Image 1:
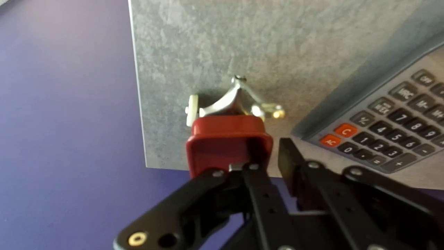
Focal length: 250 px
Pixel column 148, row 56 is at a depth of 0.147 metres.
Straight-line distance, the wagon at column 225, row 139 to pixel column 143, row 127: 0.086 metres.
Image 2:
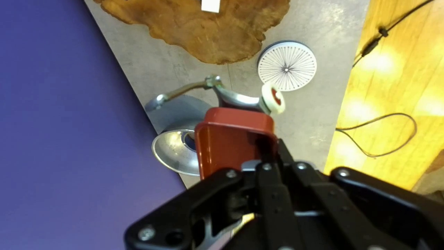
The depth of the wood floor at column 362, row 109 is 1.544 metres.
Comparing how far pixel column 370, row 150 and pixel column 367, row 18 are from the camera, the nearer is pixel column 367, row 18.
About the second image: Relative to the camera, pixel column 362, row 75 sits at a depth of 1.376 metres.
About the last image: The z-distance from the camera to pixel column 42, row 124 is 0.396 metres.
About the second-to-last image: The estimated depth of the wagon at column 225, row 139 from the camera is 0.131 metres.
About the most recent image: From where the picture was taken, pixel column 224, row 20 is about 0.396 metres away.
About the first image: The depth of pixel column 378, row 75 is 0.160 metres.
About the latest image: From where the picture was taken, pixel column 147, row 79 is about 0.551 metres away.
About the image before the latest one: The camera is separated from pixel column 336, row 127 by 0.177 metres.
